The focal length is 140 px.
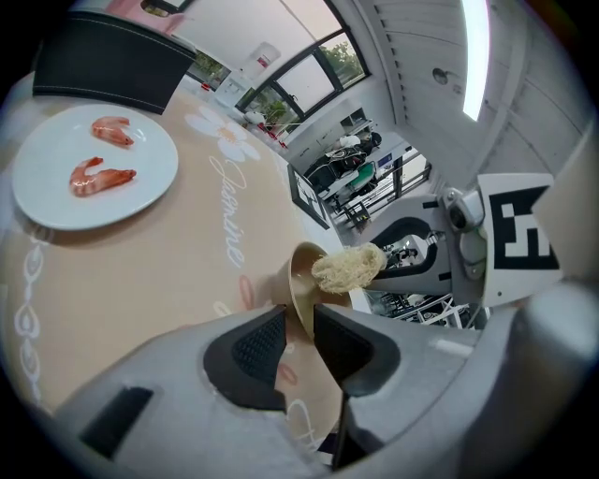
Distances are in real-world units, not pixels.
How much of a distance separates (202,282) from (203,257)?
0.021 m

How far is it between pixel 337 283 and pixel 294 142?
2668 millimetres

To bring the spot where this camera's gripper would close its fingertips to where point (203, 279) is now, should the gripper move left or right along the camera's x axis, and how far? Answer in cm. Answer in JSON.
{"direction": "left", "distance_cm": 8.4}

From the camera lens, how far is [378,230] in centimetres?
14.6

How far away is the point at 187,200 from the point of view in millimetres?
114

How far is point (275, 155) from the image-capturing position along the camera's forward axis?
40.7 cm

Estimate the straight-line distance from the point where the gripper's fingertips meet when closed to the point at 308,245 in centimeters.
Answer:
6.1

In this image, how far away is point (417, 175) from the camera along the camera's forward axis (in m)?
3.877

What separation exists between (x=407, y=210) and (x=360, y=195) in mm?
3992

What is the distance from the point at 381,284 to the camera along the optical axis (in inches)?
5.32

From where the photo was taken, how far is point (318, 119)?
2010mm

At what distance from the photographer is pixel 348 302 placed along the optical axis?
0.161 meters

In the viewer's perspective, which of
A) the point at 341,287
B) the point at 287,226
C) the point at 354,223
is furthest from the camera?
the point at 354,223

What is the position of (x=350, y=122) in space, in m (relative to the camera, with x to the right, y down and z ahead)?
(0.799, -1.817, 1.812)

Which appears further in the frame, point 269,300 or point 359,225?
point 359,225

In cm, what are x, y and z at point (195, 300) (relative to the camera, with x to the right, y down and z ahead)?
(-7.6, 4.7, 8.3)

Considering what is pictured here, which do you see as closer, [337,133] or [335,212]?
[337,133]

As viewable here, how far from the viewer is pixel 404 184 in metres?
4.124

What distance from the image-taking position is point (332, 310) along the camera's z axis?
0.087 m

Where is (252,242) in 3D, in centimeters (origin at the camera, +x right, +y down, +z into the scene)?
(-5.6, 0.8, 16.1)

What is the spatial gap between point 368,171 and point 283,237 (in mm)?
3530

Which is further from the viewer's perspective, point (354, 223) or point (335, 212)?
point (354, 223)

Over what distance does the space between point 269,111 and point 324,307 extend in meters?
2.911

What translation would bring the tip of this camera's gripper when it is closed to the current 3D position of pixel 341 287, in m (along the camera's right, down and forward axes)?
(0.031, -0.004, 0.017)

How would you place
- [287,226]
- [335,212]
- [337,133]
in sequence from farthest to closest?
[335,212] → [337,133] → [287,226]

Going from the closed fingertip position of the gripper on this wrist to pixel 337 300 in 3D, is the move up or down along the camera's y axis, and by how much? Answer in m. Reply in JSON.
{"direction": "down", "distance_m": 0.027}

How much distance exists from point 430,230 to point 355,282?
3.57 inches
